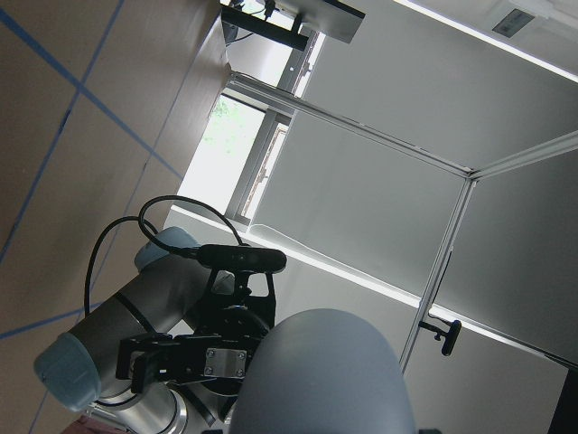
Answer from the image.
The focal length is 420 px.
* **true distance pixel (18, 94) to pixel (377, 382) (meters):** 0.522
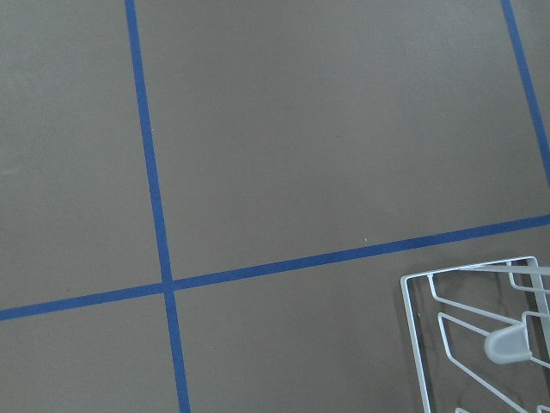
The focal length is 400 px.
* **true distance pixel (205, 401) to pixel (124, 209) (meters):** 0.208
